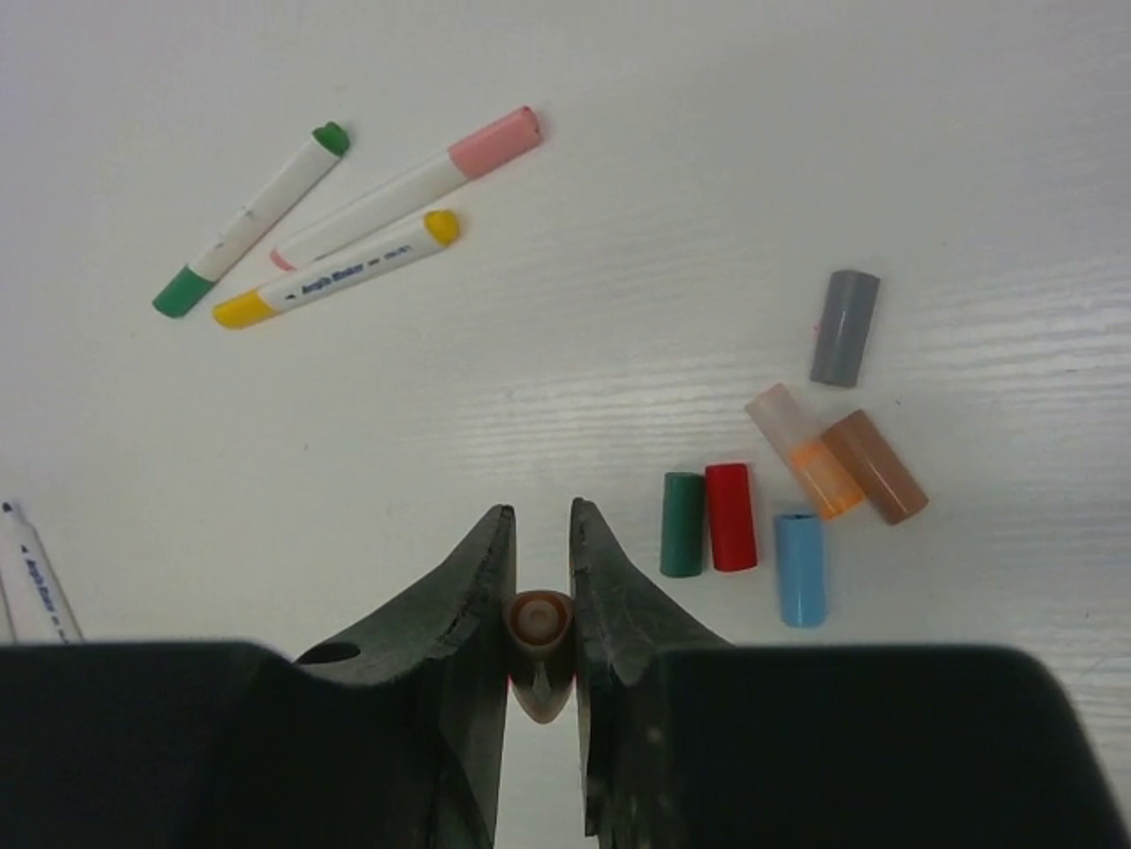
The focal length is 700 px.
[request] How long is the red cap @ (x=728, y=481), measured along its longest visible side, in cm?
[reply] 3 cm.
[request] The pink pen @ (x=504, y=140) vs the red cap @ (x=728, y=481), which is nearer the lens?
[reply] The red cap.
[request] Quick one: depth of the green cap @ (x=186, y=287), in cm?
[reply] 30 cm.
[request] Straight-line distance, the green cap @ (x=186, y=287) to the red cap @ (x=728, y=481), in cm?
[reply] 25 cm.
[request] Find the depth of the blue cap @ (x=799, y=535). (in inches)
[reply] 7 in.
